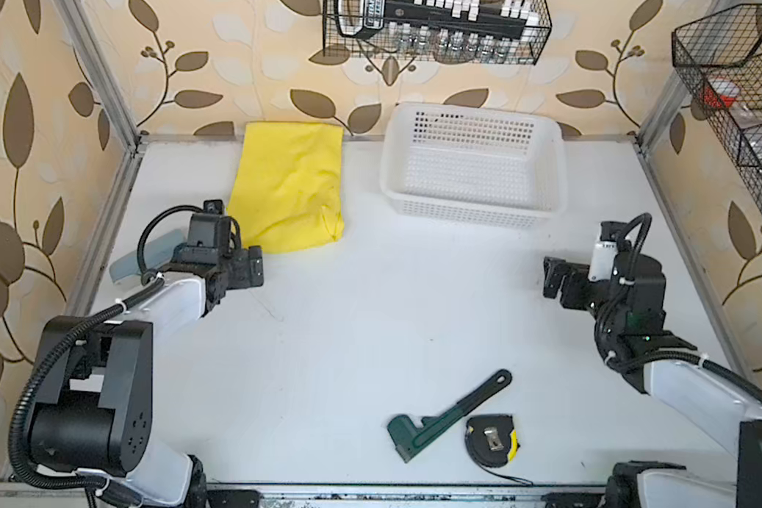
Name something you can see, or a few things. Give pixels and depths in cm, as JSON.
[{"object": "white plastic basket", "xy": [458, 162], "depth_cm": 118.7}]
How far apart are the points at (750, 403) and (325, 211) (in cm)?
69.8
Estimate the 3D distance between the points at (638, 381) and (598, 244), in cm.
22.2
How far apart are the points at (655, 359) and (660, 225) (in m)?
0.558
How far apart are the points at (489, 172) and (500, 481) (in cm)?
60.7
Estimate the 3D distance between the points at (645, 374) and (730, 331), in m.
0.500
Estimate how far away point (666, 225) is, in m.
1.086
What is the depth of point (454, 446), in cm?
82.3
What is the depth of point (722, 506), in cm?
51.3
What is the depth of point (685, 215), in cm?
115.2
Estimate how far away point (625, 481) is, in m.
0.679
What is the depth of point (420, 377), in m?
0.916
